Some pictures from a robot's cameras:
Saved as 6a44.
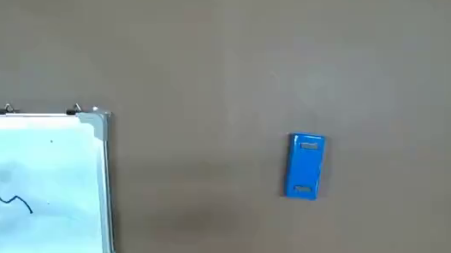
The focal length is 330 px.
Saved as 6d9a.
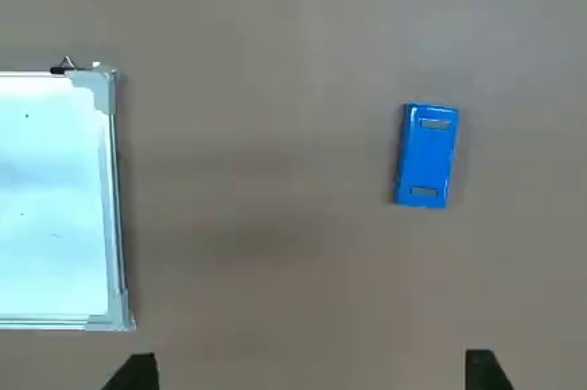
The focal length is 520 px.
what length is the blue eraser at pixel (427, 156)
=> 4.3 inches
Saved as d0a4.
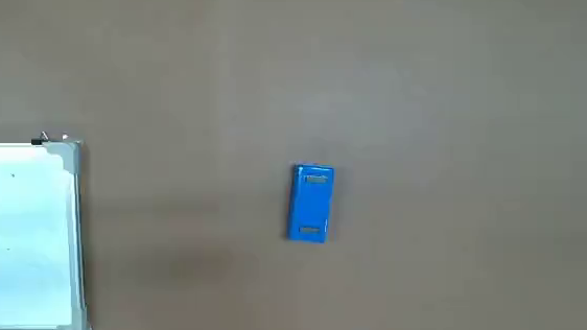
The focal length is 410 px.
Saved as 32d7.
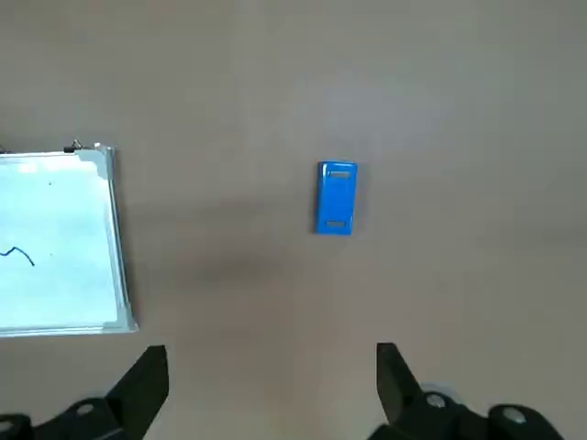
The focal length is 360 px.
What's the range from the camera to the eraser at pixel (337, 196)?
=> 20.4 inches
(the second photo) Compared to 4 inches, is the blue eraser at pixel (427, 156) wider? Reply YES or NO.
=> NO
